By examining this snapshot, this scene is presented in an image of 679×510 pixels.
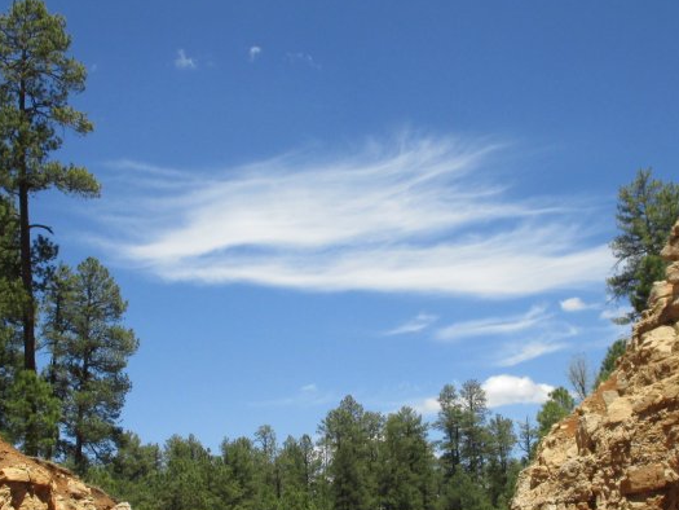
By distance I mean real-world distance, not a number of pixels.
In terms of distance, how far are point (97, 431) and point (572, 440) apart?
2882cm

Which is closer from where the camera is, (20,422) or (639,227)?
(20,422)

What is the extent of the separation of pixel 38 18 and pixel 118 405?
22.5 metres

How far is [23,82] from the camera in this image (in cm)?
3763

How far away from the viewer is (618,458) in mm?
22839

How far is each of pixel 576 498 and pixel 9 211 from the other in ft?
82.3

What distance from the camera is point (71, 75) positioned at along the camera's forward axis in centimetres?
3780

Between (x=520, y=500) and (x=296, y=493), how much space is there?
40.8 m

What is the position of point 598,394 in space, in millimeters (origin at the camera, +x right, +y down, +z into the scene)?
(8000, 4307, 27566)

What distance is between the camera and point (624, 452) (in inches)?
894

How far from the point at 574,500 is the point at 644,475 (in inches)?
135

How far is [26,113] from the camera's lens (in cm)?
3751

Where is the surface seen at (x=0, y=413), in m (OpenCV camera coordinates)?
(-14.95, 7.02, 39.84)

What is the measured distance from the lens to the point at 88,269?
172ft

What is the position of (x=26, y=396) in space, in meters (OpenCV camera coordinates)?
(-12.10, 5.50, 34.93)

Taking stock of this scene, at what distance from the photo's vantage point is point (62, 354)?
50621 mm

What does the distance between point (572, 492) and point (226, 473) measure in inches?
2230

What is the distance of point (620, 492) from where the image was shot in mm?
22170

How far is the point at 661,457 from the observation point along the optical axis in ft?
69.7
